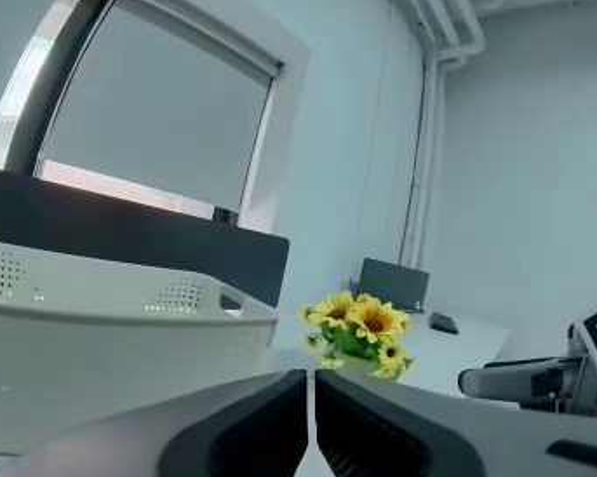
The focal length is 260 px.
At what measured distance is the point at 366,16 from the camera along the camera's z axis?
1.166 m

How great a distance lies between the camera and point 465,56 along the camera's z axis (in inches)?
64.60

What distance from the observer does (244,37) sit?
2.929 ft

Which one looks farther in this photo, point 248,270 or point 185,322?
point 248,270

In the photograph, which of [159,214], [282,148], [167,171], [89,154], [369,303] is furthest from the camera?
[282,148]

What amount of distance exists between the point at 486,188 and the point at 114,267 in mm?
1975

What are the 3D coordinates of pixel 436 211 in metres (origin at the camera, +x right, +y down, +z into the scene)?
(0.958, -0.192, 1.704)

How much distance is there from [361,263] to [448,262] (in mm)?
777

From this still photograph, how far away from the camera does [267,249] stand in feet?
2.537

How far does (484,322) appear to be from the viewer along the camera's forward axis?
54.67 inches

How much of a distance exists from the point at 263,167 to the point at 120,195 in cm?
51.2

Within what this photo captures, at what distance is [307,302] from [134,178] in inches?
30.23

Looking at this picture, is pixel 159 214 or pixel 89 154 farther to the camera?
pixel 89 154

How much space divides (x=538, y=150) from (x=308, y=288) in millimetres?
1735

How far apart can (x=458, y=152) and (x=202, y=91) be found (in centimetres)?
172.4

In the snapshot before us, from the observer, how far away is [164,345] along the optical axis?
199mm

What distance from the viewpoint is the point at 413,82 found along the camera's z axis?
5.187ft

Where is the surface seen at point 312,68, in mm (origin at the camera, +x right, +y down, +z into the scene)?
(52, -673, 940)

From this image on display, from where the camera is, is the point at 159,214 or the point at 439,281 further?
the point at 439,281

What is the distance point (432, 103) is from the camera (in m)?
1.649

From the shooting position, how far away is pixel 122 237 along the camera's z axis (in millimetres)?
515

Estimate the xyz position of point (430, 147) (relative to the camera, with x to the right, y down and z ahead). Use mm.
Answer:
(896, -628, 1627)

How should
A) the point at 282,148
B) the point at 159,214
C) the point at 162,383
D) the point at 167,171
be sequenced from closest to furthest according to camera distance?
1. the point at 162,383
2. the point at 159,214
3. the point at 167,171
4. the point at 282,148
